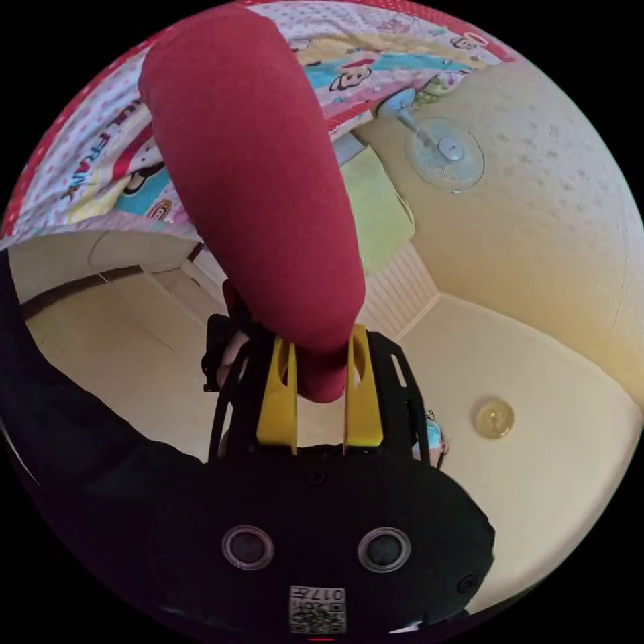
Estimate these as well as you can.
Find the distance between pixel 379,416 and the camera. (in inches) Answer in a sentence.
In this image, the depth of pixel 379,416 is roughly 2.7 inches.
distance camera pixel 367,391
(in inches) Answer in a sentence.
Pixel 367,391 is at a depth of 3.1 inches.
What's the as-the-crow-flies distance from pixel 379,416 to pixel 260,479 (inches)? Answer in a sentence.
Pixel 379,416 and pixel 260,479 are 1.9 inches apart.
Work out which of pixel 283,461 and pixel 285,402 is closer to the camera. Answer in a sentence.
The nearer to the camera, of pixel 283,461 and pixel 285,402, is pixel 283,461.
